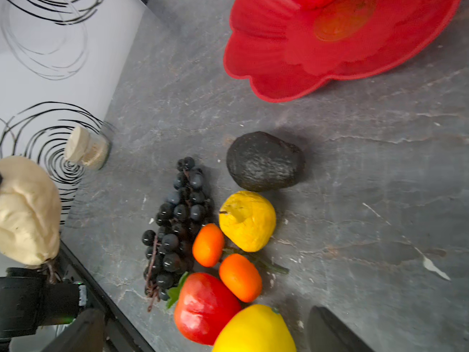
Input: If the cream wrinkled fruit at (18, 218) slid into the avocado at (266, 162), which way would the avocado get knocked from the camera's view, right or left? Format: JSON
Output: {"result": "right"}
Input: Placing cropped thumbnails of the cream wrinkled fruit at (18, 218) and the avocado side by side in their original left-to-right order, which would be at the right end, the avocado or the cream wrinkled fruit at (18, 218)? Format: JSON
Output: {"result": "the avocado"}
Input: If the screen darkens row by row starting at the top, which of the avocado or the cream wrinkled fruit at (18, 218) goes dark first? Format: JSON
Output: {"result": "the avocado"}
